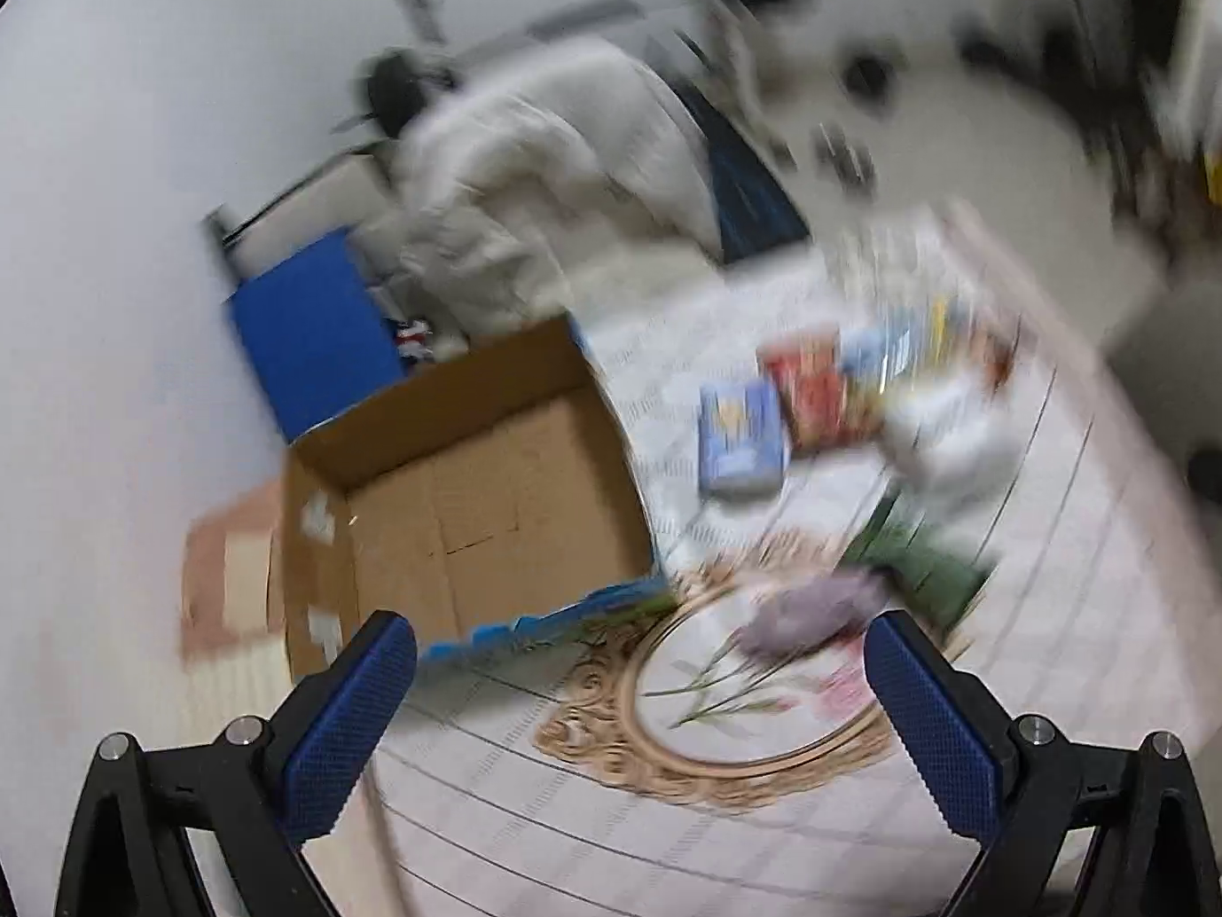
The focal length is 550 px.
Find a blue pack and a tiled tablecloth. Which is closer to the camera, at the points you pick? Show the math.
Blue pack: pixel (738, 442), depth ≈ 46.4 cm
Tiled tablecloth: pixel (724, 855), depth ≈ 33.9 cm
Depths: 33.9 < 46.4
Closer: tiled tablecloth
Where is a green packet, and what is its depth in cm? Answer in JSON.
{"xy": [920, 562], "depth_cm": 36.5}
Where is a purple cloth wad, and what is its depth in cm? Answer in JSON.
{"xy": [813, 607], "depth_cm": 37.5}
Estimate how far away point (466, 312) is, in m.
1.01
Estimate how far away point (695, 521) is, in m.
0.47
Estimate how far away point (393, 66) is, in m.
1.21
